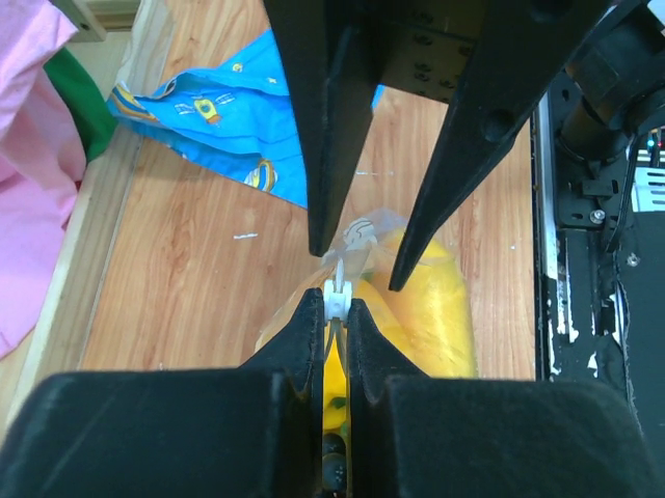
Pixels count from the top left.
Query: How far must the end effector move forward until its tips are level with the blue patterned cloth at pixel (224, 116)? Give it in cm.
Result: Approximately 31.2 centimetres.
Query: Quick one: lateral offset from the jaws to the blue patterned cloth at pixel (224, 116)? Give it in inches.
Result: 5.1 inches to the left.
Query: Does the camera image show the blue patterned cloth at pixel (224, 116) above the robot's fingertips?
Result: Yes.
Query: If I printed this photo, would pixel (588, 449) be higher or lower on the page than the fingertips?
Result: Lower.
